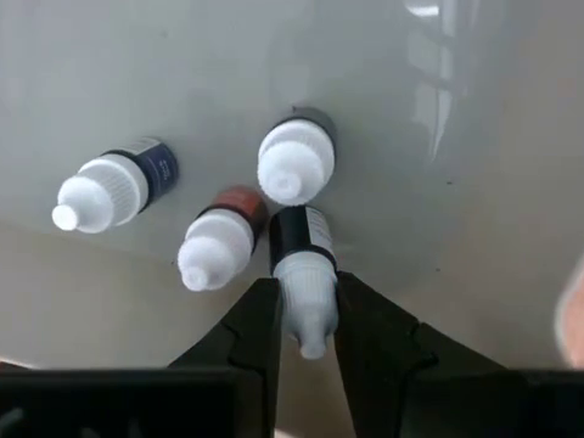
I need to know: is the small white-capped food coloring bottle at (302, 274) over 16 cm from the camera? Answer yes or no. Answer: no
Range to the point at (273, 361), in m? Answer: Depth: 0.068 m.
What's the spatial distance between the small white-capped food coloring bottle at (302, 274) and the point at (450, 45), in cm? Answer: It comes to 7.1 cm.
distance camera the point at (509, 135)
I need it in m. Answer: 0.115 m from the camera.
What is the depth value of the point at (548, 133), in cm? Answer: That's 11.3 cm.
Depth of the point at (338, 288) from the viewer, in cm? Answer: Somewhere near 9.6 cm.
